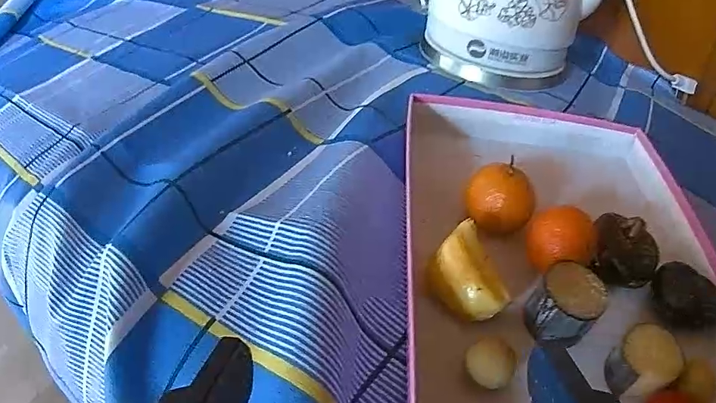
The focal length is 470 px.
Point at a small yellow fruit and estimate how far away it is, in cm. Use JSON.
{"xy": [461, 273], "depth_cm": 20.8}
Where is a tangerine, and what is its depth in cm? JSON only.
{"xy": [562, 232], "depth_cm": 22.2}
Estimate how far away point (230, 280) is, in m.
0.222
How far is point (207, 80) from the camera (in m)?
0.345
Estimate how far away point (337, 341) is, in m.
0.185
